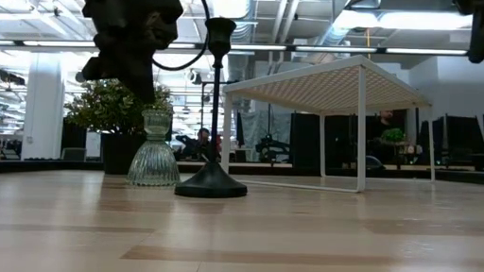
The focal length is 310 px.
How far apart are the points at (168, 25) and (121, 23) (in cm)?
7.0
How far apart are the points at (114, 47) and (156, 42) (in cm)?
5.1
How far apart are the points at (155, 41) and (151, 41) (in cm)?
0.6
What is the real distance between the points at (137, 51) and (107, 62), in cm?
4.0
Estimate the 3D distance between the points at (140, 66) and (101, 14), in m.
0.076
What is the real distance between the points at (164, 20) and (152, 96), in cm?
9.5
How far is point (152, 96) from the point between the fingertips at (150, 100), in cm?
0.6
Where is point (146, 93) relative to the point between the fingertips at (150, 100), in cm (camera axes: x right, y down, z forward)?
-0.3, -0.9, -0.9
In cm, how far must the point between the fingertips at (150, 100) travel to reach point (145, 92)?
1.4
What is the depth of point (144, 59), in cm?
39.1
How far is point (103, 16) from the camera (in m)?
0.374
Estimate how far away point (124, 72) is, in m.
0.390
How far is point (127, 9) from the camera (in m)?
0.325
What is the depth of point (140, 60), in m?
0.387
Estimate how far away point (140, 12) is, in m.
0.355
